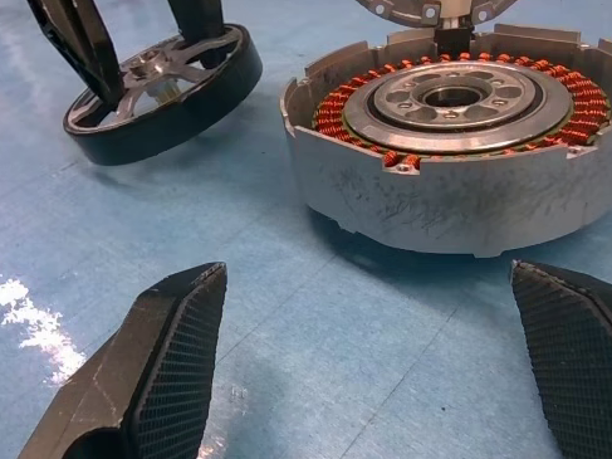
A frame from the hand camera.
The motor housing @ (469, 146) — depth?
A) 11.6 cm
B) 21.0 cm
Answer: A) 11.6 cm
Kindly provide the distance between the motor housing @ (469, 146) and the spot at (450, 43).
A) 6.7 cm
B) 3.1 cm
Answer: A) 6.7 cm
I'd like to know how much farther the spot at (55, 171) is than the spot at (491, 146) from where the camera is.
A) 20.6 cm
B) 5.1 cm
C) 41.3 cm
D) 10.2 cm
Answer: D) 10.2 cm
